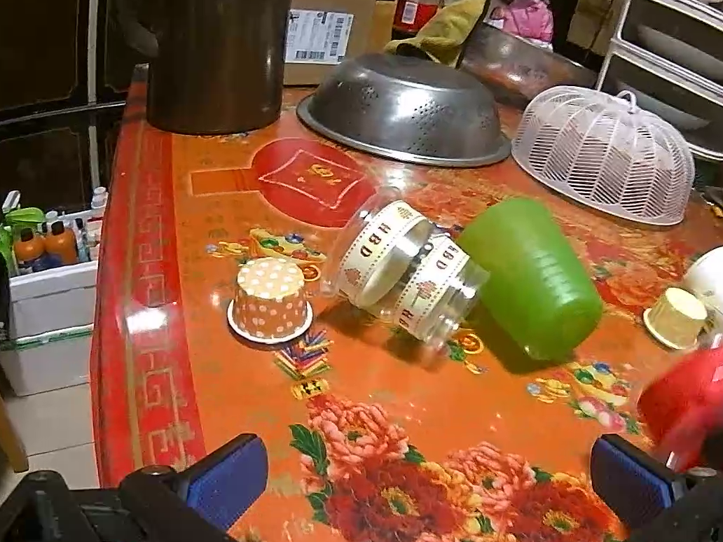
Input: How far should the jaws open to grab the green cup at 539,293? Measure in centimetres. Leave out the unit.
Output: 6.2
